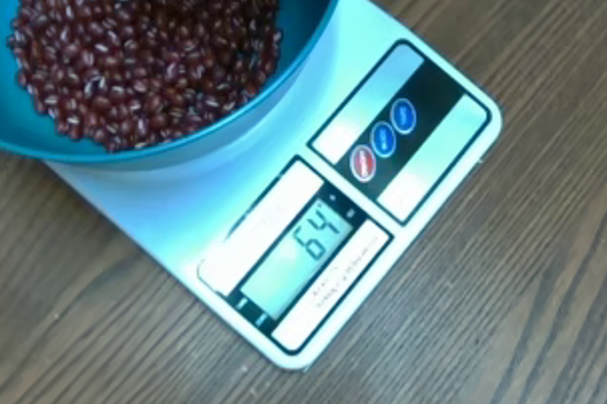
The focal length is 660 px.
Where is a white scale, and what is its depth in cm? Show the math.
Pixel: (302, 206)
Edge pixels: (174, 273), (395, 21)
Apparent size = sqrt((395 - 174)^2 + (273 - 21)^2) = 335 px
Actual size ≈ 15.1 cm
Distance from the camera = focal length * actual size / apparent size = 660 * 15.1 / 335 = 29.7 cm
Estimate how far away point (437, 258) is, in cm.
29.5
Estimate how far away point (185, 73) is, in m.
0.261
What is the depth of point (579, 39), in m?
0.319
